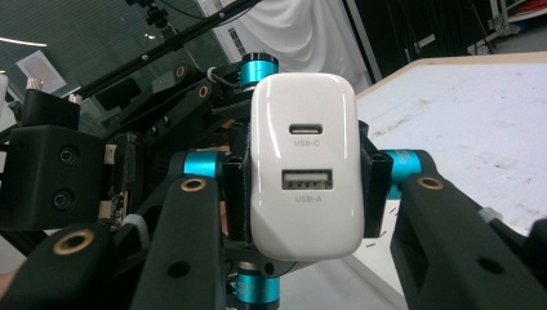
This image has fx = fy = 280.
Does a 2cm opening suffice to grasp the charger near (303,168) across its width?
Nope.

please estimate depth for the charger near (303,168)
3.2in.

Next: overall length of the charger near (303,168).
My estimate is 2.2in.

